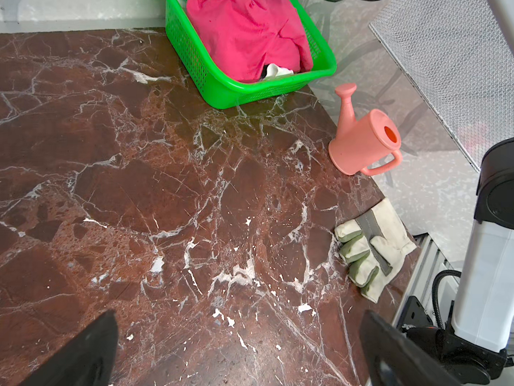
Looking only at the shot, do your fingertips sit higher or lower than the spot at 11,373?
Higher.
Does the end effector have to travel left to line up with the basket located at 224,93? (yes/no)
Yes.
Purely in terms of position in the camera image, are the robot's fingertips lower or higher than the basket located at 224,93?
Lower.
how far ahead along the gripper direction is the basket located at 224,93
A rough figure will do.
39 centimeters.
